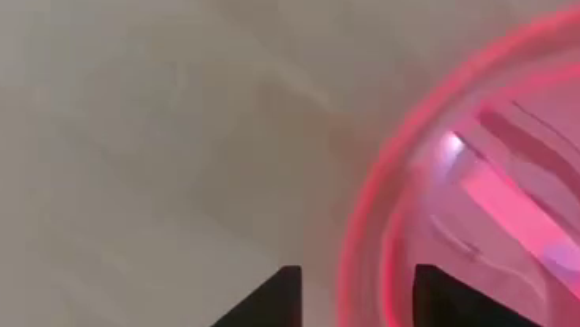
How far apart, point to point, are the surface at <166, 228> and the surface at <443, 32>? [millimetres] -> 89 millimeters
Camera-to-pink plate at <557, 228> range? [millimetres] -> 148 millimeters
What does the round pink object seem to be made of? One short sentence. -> It seems to be made of shiny plastic.
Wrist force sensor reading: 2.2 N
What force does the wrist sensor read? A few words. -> 2.2 N
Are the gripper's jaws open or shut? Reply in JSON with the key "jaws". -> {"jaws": "open"}
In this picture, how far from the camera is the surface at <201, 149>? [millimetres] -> 133 millimeters
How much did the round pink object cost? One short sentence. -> I can't tell its price from the photo.
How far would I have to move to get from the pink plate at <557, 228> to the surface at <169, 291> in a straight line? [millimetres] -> 114 millimeters
